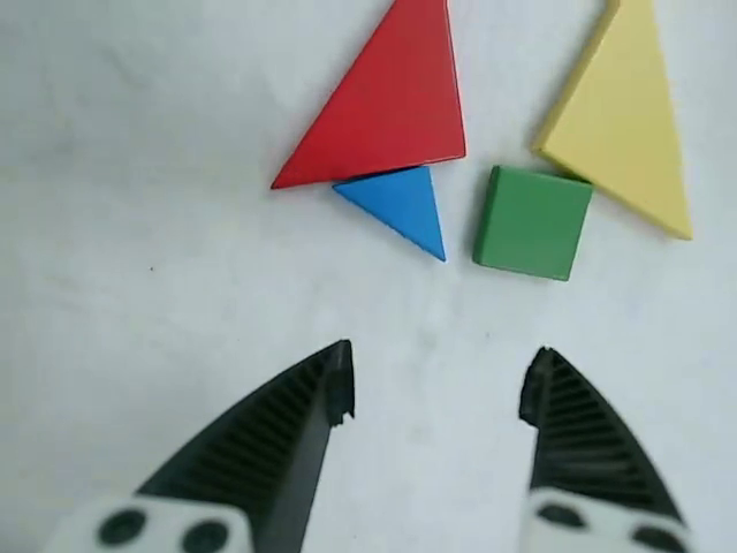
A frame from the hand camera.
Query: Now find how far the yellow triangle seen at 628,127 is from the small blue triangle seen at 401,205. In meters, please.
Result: 0.093 m
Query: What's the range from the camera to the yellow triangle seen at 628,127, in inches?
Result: 7.8 in
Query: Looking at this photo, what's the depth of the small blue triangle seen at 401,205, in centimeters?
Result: 18.7 cm
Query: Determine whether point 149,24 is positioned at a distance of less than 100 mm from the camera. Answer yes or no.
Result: No
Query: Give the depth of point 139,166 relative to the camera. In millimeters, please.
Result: 174 mm
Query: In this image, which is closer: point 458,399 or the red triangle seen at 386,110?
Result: The red triangle seen at 386,110
